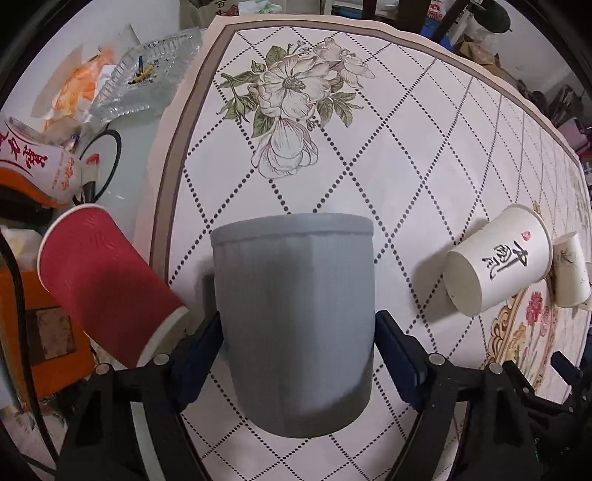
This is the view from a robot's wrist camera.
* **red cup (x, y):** (104, 289)
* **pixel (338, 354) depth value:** 84 mm
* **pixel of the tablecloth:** (259, 207)
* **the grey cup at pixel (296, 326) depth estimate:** 81 mm
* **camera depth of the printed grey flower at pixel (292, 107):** 167 mm
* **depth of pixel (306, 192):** 162 mm
